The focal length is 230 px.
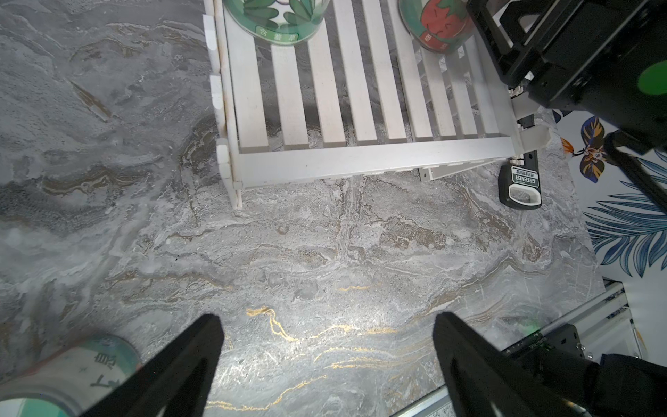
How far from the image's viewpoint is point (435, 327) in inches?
3.84

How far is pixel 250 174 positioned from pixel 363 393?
0.985 ft

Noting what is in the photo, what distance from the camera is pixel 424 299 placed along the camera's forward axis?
1.129 ft

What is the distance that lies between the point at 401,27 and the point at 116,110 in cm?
31.2

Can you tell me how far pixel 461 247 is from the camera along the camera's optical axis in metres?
0.38

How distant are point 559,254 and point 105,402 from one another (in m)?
0.65

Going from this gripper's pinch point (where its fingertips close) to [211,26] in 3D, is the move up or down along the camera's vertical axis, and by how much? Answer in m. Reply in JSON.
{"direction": "up", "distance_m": 0.153}

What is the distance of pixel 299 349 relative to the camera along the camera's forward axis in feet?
0.91

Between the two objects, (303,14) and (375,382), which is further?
(375,382)

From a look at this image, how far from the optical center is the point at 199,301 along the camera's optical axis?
0.25 metres

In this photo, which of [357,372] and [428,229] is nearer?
[357,372]

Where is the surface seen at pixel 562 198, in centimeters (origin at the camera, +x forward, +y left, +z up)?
(48.8, -49.3, -0.5)

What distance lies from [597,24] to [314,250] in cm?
29.5

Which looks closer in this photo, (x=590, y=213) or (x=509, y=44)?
(x=509, y=44)

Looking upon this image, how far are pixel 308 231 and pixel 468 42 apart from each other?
0.28 m

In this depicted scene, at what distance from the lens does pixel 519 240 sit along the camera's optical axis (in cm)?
42.7

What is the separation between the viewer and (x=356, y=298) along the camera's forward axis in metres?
0.31

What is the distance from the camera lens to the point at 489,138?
235 mm

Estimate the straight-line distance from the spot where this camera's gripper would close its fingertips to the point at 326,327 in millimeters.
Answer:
222

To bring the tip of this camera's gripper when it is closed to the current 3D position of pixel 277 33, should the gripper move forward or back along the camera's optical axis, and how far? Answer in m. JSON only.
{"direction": "forward", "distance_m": 0.078}

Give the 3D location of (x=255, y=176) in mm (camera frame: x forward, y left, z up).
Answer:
(153, 48, 12)

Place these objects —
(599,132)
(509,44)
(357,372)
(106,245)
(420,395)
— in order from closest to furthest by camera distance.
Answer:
(509,44), (106,245), (357,372), (420,395), (599,132)

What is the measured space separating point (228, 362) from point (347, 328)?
14.2cm

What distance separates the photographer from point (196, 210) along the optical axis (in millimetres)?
265

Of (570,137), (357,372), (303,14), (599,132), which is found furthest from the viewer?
(570,137)

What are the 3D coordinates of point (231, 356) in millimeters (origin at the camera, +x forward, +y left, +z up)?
(255, 106, -165)

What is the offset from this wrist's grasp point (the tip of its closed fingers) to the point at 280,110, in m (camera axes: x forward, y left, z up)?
(0.083, 0.036, 0.111)
